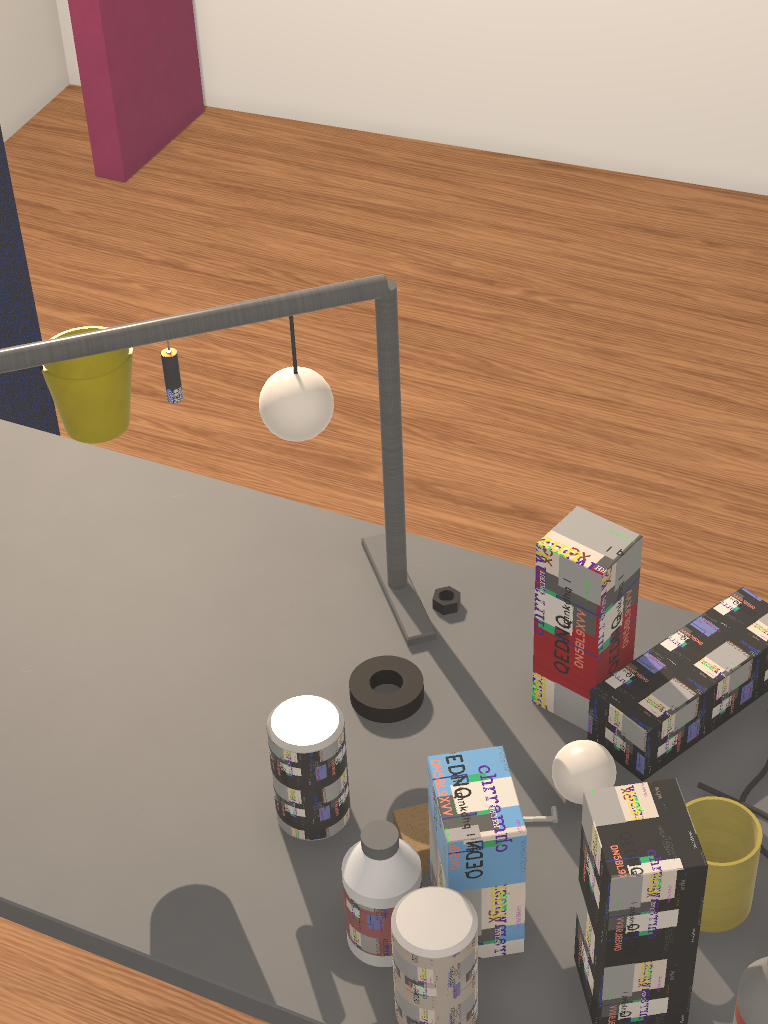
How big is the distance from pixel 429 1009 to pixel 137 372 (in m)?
2.43

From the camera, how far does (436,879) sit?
4.832 ft

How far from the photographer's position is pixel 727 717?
164.3cm

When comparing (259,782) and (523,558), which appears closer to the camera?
(259,782)

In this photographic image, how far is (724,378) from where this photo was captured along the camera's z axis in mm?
3546

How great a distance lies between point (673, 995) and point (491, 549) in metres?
1.84

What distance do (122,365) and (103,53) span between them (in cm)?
270.1

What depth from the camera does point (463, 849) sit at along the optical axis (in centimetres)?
136.1

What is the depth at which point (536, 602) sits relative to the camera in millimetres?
1588

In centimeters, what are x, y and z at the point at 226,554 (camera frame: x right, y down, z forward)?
(-16.4, 4.4, 185.0)

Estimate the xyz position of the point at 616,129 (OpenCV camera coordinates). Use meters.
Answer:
(0.541, -0.889, 4.120)

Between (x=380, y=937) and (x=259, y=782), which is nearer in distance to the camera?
(x=380, y=937)

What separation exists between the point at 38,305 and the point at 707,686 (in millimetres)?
2547

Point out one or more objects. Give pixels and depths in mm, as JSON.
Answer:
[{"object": "hex key", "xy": [544, 818], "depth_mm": 1560}]

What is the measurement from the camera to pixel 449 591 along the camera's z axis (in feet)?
5.83

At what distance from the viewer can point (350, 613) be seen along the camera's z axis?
5.825 ft

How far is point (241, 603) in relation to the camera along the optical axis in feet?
5.88

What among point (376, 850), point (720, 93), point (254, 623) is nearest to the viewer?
point (376, 850)
